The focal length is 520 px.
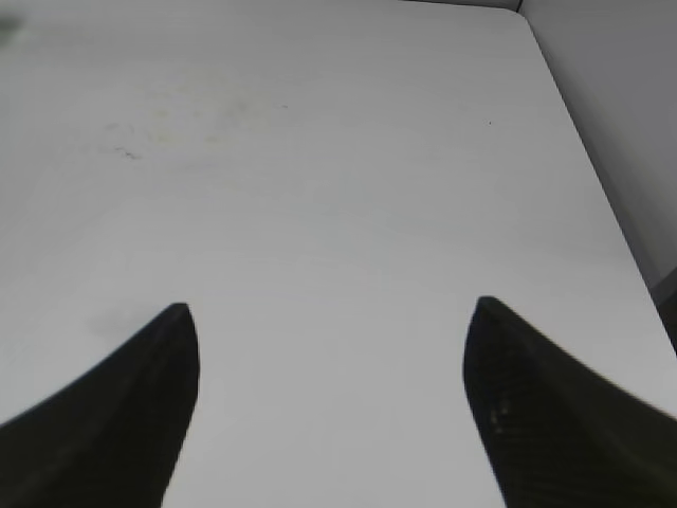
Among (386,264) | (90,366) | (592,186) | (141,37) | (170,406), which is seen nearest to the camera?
(170,406)

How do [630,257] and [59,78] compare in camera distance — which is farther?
[59,78]

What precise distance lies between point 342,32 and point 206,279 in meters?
0.341

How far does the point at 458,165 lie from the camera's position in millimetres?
454

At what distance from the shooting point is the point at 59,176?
40.8 cm

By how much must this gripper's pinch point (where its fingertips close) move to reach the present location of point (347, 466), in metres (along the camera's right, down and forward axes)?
(0.005, 0.105, 0.173)

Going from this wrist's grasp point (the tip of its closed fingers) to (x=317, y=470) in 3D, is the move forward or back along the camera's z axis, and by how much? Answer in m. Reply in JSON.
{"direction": "forward", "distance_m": 0.170}

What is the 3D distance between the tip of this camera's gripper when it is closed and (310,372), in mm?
215

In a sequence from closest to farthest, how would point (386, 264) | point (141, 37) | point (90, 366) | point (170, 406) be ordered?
point (170, 406) < point (90, 366) < point (386, 264) < point (141, 37)

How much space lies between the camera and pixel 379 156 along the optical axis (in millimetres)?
453

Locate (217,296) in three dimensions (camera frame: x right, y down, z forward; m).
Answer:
(-0.084, 0.042, 0.353)

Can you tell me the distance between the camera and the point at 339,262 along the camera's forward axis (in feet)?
1.245

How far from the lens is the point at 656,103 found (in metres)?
0.439

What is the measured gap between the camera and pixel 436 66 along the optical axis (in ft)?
1.785

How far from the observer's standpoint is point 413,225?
40.7 centimetres

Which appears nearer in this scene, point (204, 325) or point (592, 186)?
point (204, 325)

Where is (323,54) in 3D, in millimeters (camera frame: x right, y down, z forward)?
(-18, -187, 541)

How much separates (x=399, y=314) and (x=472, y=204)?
12.5cm

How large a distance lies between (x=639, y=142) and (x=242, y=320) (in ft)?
1.221

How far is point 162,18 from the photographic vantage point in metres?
0.554

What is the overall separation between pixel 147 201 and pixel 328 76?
0.223m

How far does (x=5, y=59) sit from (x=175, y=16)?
168mm

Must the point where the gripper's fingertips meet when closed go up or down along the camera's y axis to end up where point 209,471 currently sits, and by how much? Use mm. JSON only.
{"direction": "down", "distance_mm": 104}

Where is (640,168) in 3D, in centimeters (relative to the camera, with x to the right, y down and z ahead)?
(26.2, -5.8, 45.7)

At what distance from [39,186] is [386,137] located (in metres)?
0.285

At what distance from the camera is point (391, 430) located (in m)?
0.308

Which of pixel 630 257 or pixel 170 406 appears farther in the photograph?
pixel 630 257
